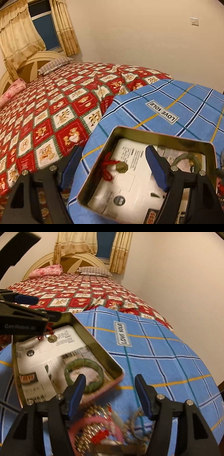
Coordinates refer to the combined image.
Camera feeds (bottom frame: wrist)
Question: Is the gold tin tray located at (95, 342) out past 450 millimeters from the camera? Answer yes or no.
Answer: no

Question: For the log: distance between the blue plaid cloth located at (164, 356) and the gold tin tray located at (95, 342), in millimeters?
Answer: approx 190 millimeters

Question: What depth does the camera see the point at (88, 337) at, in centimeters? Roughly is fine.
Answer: Around 22 centimeters.

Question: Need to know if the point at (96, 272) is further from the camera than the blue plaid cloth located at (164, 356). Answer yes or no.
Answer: yes

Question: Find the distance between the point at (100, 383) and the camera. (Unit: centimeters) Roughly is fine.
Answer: The depth is 16 centimeters.

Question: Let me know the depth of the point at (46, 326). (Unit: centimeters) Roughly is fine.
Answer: Estimated at 10 centimeters.

